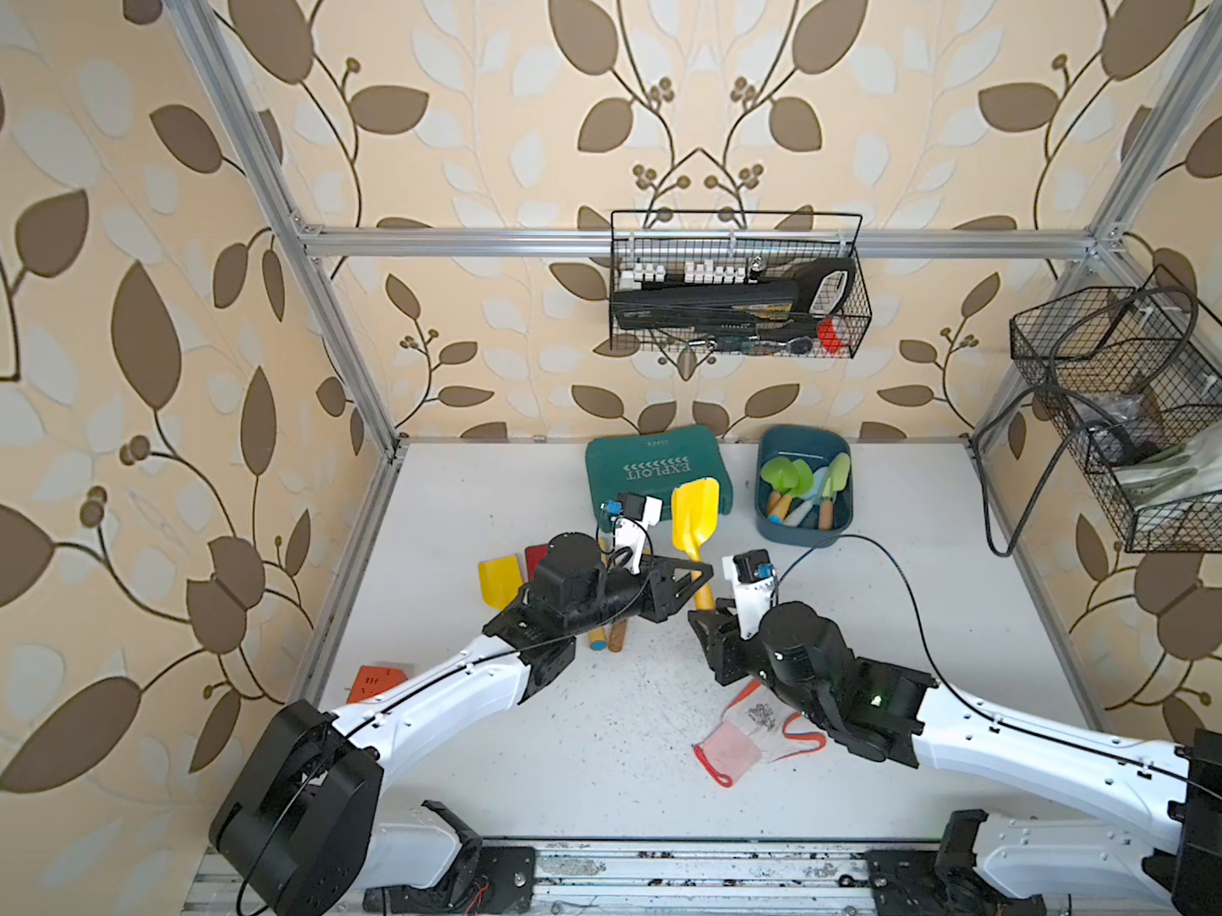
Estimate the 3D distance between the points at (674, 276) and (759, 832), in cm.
74.0
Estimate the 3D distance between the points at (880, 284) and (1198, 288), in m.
0.394
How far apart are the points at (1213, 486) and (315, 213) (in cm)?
117.3
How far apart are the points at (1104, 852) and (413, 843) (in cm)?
59.7
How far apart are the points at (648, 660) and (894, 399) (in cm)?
68.4
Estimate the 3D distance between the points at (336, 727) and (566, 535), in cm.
27.2
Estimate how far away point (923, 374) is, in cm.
113.7
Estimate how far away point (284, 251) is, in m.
0.932
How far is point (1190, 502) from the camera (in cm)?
63.1
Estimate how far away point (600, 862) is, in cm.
77.0
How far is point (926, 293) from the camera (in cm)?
100.5
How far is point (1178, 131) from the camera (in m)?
0.796
